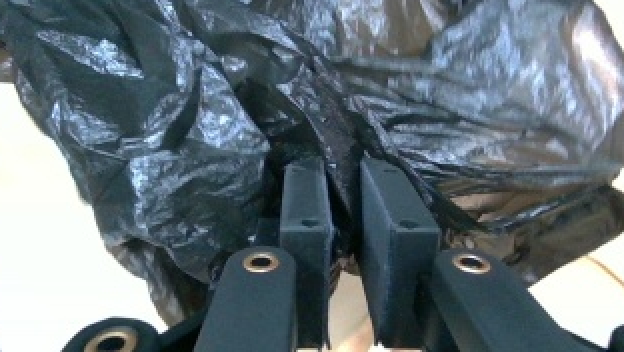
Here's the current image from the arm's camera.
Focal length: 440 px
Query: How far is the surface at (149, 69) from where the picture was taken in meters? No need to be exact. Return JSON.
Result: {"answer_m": 0.13}
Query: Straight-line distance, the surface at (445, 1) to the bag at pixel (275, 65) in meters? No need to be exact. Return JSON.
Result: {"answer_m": 0.07}
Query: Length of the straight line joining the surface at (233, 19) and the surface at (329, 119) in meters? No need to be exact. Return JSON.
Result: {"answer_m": 0.04}
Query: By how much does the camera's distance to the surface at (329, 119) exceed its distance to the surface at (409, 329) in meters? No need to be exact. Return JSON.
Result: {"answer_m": 0.04}
